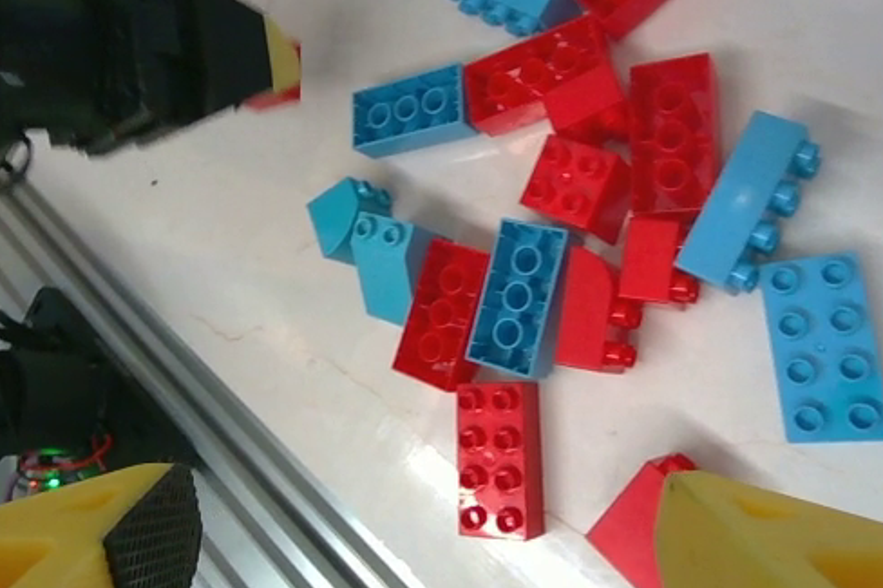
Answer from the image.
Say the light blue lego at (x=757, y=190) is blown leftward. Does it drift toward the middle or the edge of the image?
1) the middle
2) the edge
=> 1
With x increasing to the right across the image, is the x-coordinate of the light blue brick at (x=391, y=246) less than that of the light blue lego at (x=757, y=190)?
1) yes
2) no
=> 1
